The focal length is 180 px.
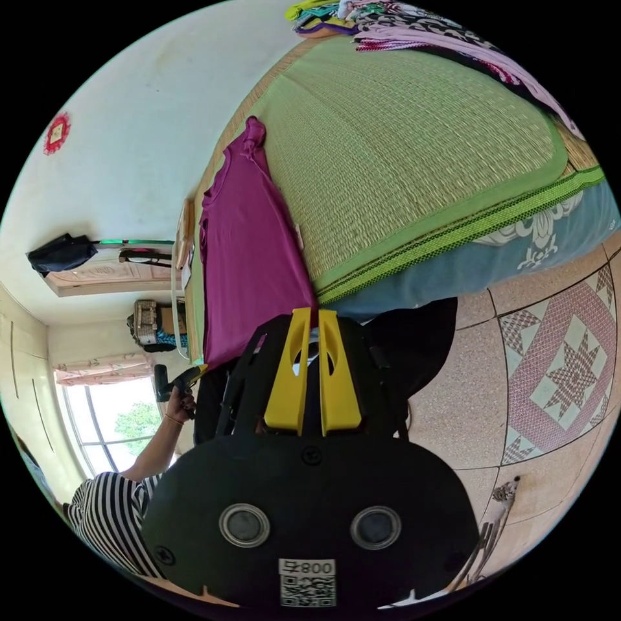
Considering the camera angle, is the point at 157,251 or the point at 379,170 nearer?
the point at 379,170

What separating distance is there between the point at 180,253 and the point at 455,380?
1339 millimetres

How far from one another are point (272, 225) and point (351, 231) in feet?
0.431

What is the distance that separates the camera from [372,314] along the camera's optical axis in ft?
0.623

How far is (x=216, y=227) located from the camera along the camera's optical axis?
0.449 metres

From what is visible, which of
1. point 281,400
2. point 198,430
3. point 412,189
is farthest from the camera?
point 198,430

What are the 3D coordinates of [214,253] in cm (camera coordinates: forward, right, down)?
(45.9, -27.0, -16.1)

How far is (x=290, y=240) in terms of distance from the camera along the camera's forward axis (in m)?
0.194

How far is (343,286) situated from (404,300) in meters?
0.061

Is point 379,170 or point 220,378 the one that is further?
point 220,378

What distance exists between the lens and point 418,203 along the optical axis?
0.101 metres

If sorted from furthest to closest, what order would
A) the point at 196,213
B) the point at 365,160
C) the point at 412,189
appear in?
the point at 196,213
the point at 365,160
the point at 412,189

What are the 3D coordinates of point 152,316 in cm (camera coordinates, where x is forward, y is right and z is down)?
(164.6, -185.4, 6.0)

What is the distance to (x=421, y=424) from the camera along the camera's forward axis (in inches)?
20.89

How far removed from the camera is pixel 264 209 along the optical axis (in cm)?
24.9

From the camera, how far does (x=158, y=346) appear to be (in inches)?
76.75

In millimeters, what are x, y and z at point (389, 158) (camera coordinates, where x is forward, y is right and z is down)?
(112, 66, -127)

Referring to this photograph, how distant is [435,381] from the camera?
50.5cm

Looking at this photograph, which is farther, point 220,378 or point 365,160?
point 220,378

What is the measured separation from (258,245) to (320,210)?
12.7cm

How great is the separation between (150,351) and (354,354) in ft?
9.705

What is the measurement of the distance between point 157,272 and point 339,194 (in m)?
2.000

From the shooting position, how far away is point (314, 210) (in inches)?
6.99
